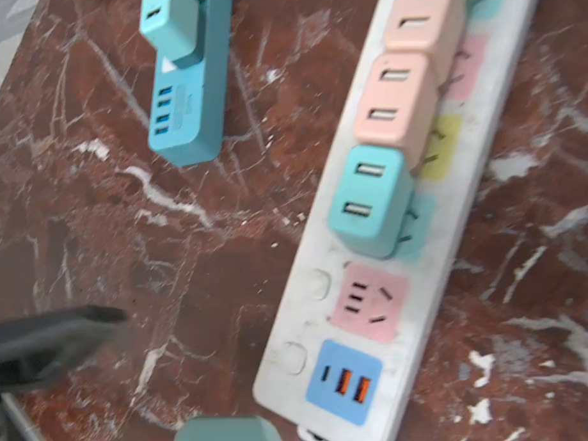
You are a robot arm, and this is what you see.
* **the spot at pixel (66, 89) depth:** 0.450 m
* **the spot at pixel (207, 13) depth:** 0.346 m
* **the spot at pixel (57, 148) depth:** 0.434 m
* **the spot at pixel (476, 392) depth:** 0.237 m
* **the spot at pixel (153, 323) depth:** 0.327 m
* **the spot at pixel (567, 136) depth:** 0.259 m
